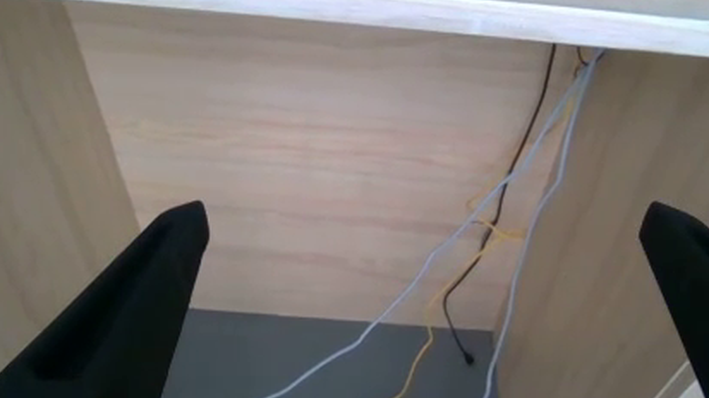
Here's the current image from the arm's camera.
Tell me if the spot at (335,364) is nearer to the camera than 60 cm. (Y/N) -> N
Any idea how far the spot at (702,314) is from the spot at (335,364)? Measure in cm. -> ~117.5 cm
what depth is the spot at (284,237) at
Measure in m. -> That's 1.149 m.
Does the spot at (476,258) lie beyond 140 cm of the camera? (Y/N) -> N
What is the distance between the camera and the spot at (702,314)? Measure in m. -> Its depth is about 0.106 m.
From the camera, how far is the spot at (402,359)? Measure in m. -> Approximately 1.232 m.
